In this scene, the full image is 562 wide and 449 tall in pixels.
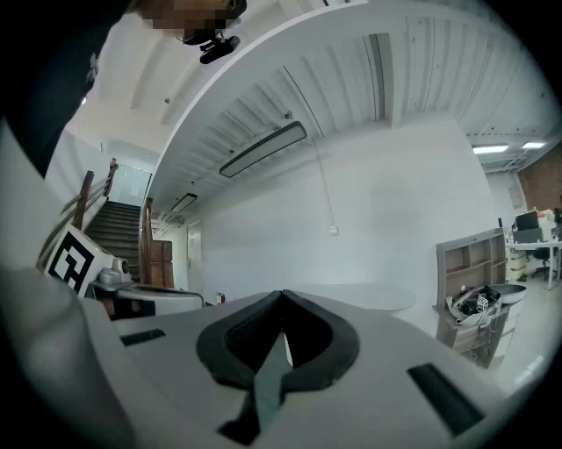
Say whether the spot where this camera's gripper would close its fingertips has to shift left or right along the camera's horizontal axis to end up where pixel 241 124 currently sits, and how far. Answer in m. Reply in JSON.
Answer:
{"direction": "left", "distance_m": 0.452}

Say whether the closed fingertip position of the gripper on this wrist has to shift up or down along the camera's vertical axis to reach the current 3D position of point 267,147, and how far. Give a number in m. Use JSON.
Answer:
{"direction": "up", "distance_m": 0.838}

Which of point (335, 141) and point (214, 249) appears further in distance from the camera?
point (214, 249)

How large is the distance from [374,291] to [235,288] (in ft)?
6.621

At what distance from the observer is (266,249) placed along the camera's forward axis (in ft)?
5.845

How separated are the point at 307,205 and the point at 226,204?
64.50 inches

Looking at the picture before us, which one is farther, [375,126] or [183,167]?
[183,167]

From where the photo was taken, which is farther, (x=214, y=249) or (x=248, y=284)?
(x=214, y=249)

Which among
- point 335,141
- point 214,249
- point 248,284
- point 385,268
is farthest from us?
point 214,249

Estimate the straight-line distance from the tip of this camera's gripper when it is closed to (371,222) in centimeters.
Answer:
133.5

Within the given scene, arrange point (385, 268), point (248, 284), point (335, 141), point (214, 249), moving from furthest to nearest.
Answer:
point (214, 249) → point (248, 284) → point (335, 141) → point (385, 268)

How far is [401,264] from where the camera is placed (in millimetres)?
929

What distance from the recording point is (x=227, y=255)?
2.255 meters

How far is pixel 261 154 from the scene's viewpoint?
1.326 meters

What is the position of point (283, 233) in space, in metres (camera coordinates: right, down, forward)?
(0.017, 0.113, 1.660)

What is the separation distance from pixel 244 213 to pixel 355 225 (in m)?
1.616

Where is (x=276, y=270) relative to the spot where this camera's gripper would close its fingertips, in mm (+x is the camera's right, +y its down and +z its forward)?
(-66, 541, 1555)

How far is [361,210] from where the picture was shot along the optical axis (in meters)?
1.188

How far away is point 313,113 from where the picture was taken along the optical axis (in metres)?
1.159

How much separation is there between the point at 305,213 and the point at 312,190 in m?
0.281

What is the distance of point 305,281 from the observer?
4.693 ft

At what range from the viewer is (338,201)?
1.325m

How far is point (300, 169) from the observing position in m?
1.614

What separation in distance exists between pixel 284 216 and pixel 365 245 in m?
0.982

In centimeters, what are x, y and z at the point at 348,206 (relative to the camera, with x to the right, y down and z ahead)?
(67.6, -18.6, 126.4)

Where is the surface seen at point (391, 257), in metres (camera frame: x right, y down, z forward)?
(0.996, 0.298, 0.991)

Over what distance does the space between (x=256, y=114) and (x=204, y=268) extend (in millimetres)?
3122
